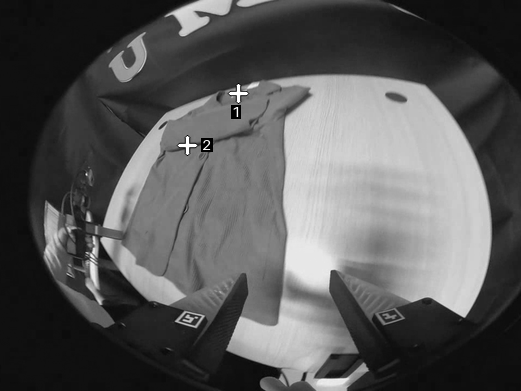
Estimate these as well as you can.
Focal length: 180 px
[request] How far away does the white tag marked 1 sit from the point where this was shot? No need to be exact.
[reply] 18 in
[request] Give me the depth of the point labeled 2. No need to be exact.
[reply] 16 in
